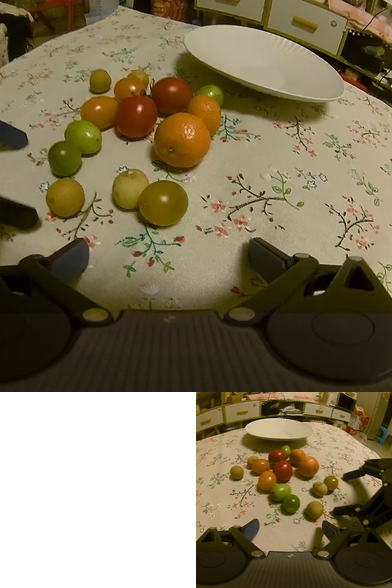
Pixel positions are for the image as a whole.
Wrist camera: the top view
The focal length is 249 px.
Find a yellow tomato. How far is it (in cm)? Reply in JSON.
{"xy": [163, 203], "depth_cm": 14.7}
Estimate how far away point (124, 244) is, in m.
0.15
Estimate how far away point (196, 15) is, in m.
1.16
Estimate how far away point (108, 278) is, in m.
0.14
